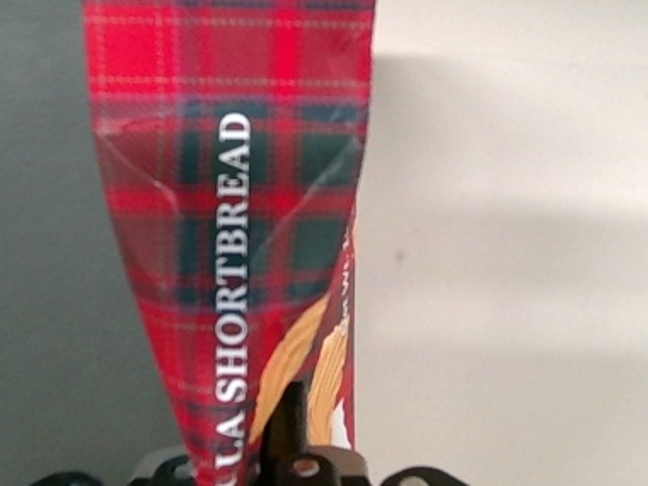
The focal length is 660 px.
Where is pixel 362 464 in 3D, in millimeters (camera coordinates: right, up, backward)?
(7, -43, -131)

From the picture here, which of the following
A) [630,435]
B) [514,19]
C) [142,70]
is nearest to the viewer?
[142,70]

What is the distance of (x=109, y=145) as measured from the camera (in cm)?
8.9

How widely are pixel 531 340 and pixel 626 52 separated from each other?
121 mm

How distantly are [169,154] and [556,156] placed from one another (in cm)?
21.1

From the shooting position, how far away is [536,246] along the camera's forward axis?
0.887ft

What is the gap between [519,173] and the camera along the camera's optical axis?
265 millimetres

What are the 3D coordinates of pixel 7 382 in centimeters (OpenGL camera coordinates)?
(-12.9, -5.7, -26.9)

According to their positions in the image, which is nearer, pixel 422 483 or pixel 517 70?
pixel 422 483

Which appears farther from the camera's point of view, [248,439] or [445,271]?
[445,271]

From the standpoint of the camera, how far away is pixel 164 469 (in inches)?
4.71

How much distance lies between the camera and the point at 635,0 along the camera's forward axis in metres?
0.26

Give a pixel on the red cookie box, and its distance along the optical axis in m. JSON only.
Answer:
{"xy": [234, 243], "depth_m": 0.093}

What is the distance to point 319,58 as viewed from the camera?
0.09 meters

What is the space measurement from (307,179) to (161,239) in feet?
0.07

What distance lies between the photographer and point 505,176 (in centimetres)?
26.5

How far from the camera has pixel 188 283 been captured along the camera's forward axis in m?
0.09

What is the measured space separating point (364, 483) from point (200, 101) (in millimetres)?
75
